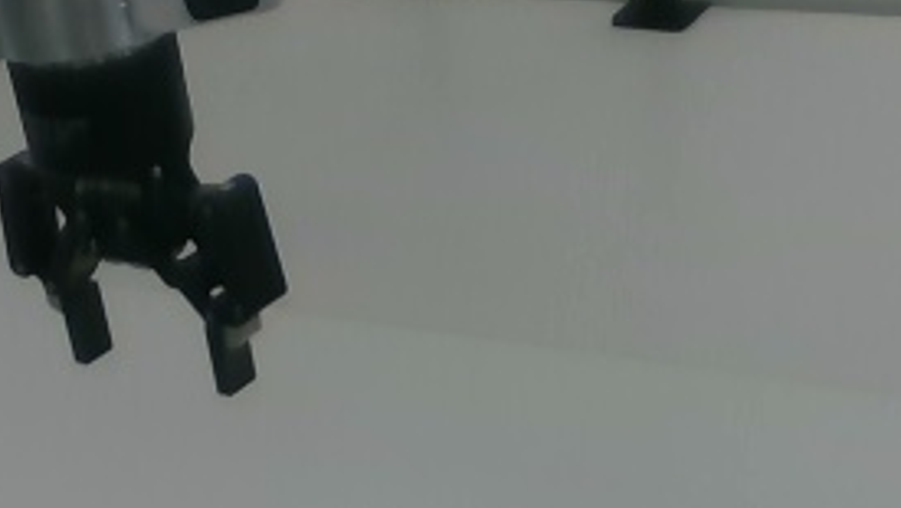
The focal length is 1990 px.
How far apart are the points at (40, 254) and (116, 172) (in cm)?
11.2
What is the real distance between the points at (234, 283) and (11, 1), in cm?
15.2
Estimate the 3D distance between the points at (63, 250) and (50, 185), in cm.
3.1
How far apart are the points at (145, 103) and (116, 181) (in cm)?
4.8
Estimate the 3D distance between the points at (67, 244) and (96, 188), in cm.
3.6
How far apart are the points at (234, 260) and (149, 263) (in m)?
0.05
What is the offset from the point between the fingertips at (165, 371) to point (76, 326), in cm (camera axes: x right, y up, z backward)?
-4.3, 2.2, -0.9
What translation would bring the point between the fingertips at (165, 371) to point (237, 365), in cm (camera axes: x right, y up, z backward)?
3.7, 0.2, 4.4
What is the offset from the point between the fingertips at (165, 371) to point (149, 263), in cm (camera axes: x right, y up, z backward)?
-0.2, 4.7, 5.7
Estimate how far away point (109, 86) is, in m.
0.84
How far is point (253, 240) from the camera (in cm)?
87.3
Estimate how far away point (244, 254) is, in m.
0.87
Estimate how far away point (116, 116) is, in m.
0.85
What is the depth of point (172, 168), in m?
0.87
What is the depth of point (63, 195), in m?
0.91
